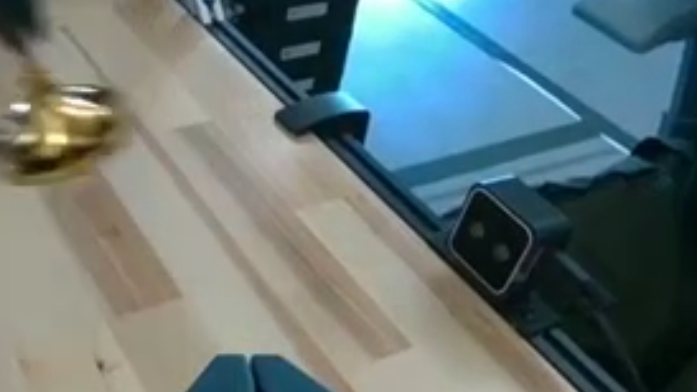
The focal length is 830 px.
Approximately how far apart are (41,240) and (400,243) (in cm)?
20.0

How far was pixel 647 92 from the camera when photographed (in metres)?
2.59

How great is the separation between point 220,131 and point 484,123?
1841 mm

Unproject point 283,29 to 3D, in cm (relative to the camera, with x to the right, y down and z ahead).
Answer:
(-6.9, -16.7, 84.5)

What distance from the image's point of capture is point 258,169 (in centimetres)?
51.2

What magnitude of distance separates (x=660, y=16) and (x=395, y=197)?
16.46 inches

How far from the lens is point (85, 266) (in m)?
0.42

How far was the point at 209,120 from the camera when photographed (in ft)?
1.79

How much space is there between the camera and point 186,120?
0.54 meters

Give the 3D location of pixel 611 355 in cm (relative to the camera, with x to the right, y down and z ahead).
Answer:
(12.1, 7.6, 41.7)

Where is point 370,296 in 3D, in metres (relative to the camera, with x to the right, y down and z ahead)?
(0.009, 0.053, 0.439)

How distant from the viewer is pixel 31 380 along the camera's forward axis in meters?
0.35

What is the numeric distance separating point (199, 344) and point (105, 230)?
0.10 metres

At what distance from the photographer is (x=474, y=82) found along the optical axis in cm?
249.7

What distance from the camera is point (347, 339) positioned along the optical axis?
0.41m

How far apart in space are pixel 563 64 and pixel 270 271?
7.713 ft

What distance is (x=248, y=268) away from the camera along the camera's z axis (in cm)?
43.8
